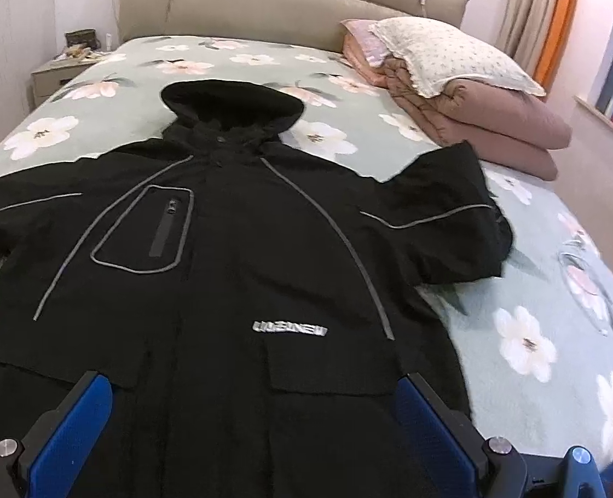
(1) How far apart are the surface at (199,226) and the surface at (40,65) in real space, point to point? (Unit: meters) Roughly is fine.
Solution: 1.95
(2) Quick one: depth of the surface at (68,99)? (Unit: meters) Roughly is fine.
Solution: 0.71
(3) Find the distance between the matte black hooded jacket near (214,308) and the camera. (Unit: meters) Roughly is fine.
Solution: 0.34
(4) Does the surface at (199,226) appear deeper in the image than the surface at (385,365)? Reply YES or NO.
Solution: YES.
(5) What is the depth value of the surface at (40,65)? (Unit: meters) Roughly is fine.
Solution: 1.31
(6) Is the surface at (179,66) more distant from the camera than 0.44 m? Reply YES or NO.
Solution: YES.
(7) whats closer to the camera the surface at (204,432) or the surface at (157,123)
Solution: surface at (204,432)
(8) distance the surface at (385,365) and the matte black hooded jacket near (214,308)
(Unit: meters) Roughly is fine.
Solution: 0.19
